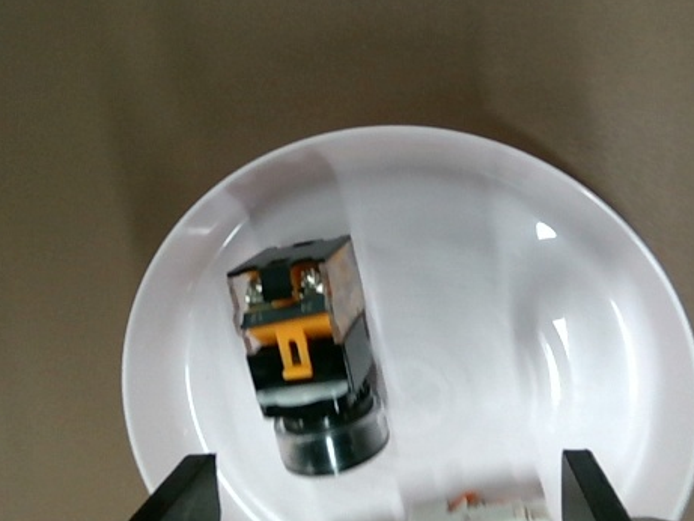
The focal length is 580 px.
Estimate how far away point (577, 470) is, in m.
0.133
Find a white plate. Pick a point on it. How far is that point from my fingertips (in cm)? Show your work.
Where the fingertips would meet: at (389, 461), depth ≈ 16.4 cm
White plate: at (533, 336), depth ≈ 18.9 cm
Forward = object depth − fingertip depth = 18.9 − 16.4 = 2.5 cm
Right of the fingertips ≈ 4.5 cm
Down from the fingertips ≈ -3.1 cm
Total distance = √(forward² + right² + down²) = √(2.5² + 4.5² + (-3.1)²) = 6.0 cm
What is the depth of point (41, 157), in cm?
19.3
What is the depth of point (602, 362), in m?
0.188
